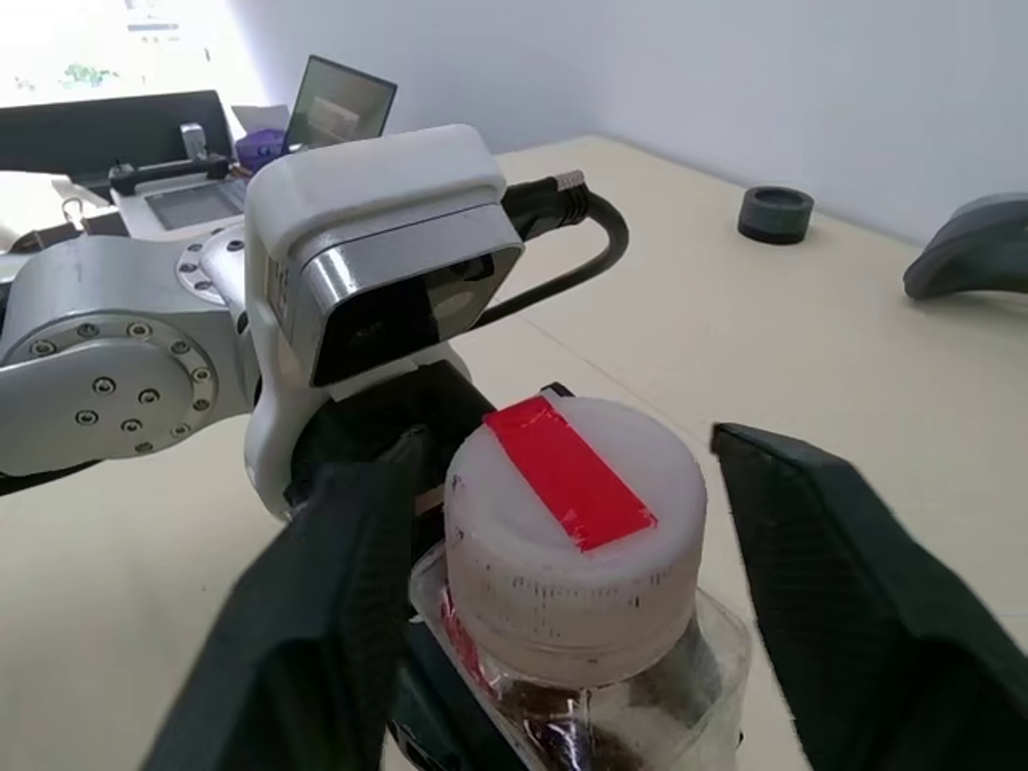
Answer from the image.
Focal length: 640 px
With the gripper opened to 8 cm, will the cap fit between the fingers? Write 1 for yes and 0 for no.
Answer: 1
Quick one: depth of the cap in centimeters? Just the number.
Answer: 8.5
